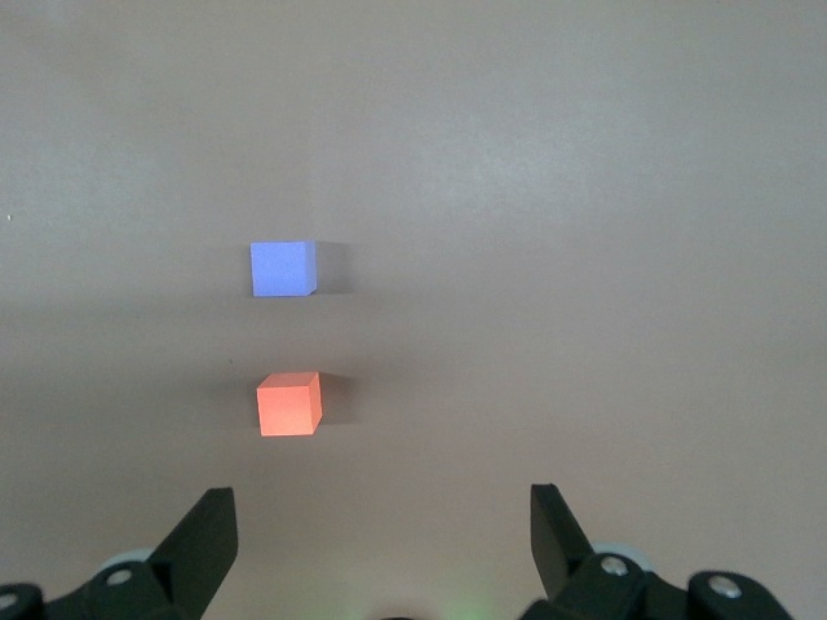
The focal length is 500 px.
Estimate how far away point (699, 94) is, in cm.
57.0
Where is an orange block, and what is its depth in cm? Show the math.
Location: (288, 394)
Opposite edges: (259, 405), (321, 402)
Apparent span = sqrt((321 - 259)^2 + (405 - 402)^2) = 62 px
True span ≈ 7.2 cm
Distance = focal length * true span / apparent span = 500 * 7.2 / 62 = 58.1 cm
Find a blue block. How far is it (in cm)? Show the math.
Location: (282, 264)
Opposite edges: (283, 242), (284, 296)
Apparent span = sqrt((284 - 283)^2 + (296 - 242)^2) = 54 px
True span ≈ 6.0 cm
Distance = focal length * true span / apparent span = 500 * 6.0 / 54 = 55.6 cm
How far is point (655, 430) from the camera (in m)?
0.65
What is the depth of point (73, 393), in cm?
64.8
